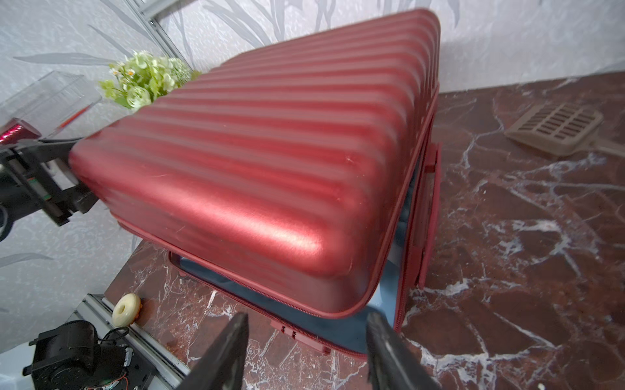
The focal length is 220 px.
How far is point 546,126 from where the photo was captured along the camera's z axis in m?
0.375

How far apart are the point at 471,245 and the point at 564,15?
0.429 meters

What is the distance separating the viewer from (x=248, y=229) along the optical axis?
0.122 meters

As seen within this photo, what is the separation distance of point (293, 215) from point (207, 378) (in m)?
0.070

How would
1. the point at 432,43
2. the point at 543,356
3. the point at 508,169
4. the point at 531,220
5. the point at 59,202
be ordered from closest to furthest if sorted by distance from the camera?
the point at 432,43, the point at 543,356, the point at 59,202, the point at 531,220, the point at 508,169

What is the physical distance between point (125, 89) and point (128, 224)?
1.560ft

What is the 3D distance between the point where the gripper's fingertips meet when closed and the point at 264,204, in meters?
0.059

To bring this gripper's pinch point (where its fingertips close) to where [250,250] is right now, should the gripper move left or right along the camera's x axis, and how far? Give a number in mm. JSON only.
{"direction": "left", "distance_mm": 32}

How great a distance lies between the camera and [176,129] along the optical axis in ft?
0.651

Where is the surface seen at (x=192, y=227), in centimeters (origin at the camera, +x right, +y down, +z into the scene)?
(-7.3, 1.9, 14.2)

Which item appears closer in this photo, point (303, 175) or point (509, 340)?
point (303, 175)

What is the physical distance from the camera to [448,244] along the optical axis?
0.358m

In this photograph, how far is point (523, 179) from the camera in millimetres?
365

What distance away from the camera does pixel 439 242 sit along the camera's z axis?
364 millimetres

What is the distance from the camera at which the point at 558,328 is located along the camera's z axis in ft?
0.865

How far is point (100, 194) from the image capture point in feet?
0.727

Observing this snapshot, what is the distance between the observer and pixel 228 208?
12.7 centimetres

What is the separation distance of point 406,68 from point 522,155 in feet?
1.209

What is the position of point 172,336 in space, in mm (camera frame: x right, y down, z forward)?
(-282, 276, 464)

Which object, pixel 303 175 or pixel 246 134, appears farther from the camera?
pixel 246 134

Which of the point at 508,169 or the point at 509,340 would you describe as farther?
the point at 508,169

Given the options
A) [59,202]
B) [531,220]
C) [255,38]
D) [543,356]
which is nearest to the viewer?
[543,356]

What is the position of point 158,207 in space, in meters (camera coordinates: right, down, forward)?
(-0.103, 0.007, 0.154)

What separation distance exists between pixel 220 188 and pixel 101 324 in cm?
70.8

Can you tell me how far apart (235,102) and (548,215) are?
459 mm

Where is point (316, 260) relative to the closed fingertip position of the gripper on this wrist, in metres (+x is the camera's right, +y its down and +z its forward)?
(0.005, -0.021, 0.015)

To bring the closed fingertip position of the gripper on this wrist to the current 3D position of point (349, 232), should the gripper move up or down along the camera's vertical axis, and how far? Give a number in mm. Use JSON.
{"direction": "up", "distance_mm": 34}
